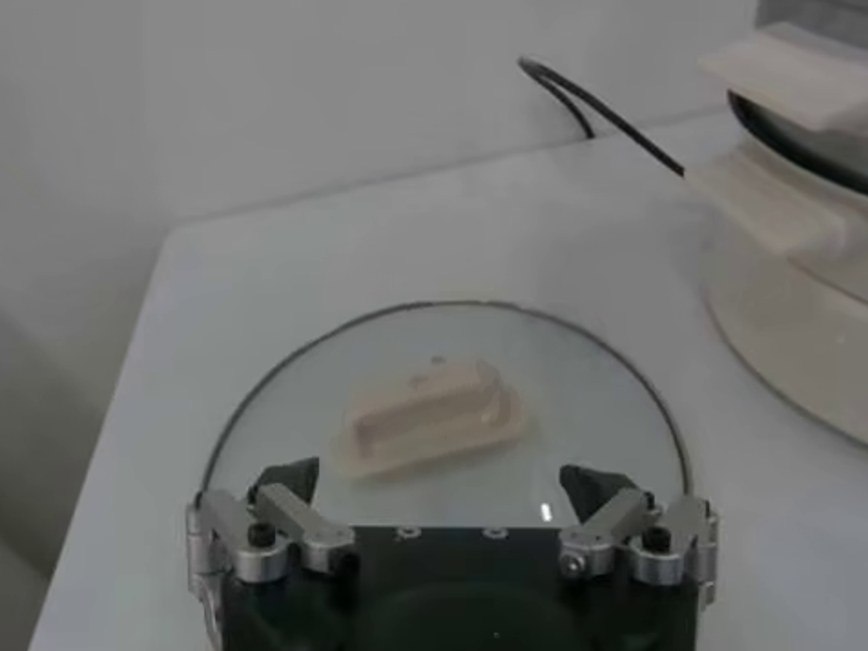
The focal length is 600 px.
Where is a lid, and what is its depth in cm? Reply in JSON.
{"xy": [445, 400], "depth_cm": 31.3}
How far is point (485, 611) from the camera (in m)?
0.13
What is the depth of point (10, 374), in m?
0.69
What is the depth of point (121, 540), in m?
0.35
